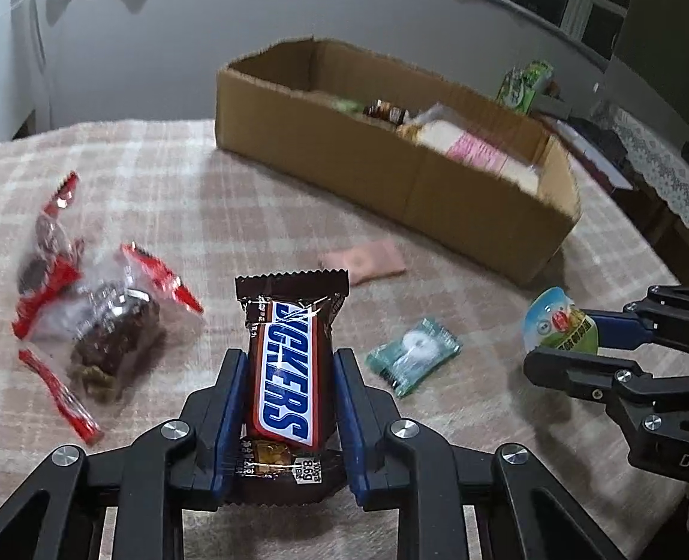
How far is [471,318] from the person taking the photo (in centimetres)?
20.3

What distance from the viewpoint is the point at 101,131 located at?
0.771ft

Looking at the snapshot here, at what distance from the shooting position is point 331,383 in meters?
0.12

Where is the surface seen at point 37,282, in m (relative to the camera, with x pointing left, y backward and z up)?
(0.126, -0.114, -0.002)

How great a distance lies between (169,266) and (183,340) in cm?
4.6

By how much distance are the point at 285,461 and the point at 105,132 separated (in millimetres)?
284

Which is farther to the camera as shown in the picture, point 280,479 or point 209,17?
point 209,17

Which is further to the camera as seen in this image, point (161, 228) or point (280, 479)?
point (161, 228)

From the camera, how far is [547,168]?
0.28 metres

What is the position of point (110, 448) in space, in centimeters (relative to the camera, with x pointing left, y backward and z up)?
(8.6, -10.9, -6.6)

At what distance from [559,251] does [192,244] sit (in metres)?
0.28

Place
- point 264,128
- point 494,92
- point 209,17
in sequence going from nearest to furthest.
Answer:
point 264,128 → point 209,17 → point 494,92

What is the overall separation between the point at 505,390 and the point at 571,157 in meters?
0.43

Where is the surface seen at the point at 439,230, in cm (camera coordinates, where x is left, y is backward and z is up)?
(-6.1, -22.9, 3.1)

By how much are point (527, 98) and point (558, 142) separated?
66.2 centimetres

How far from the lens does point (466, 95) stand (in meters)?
0.31

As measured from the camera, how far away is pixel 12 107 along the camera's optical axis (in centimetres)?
38.6

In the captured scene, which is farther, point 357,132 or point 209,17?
point 209,17

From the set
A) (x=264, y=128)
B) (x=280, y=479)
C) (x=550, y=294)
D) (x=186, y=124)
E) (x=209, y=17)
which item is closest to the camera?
(x=280, y=479)

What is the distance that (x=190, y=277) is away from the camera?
0.572ft

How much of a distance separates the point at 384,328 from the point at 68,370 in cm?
14.8

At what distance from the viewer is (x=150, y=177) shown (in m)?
0.22

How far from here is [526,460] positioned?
0.232 feet
